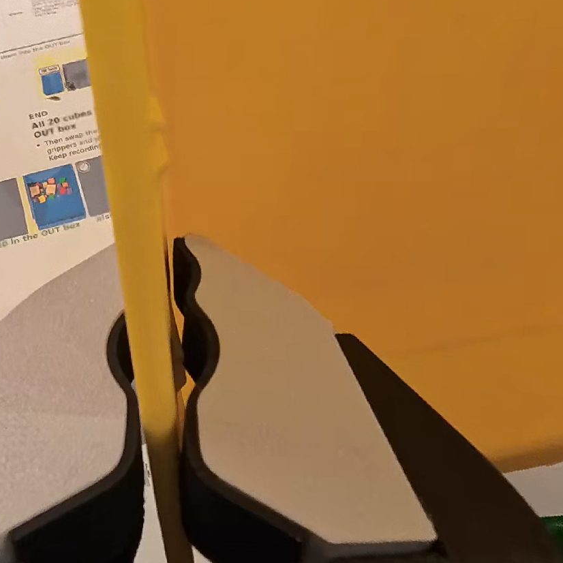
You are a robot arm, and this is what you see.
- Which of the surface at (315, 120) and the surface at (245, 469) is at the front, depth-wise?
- the surface at (245, 469)
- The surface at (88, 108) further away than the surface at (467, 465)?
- yes
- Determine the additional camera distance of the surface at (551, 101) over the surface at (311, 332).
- 8.6 centimeters
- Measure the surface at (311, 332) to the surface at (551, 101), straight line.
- 12.8 centimeters
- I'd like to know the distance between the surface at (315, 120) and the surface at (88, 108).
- 20.4 centimeters
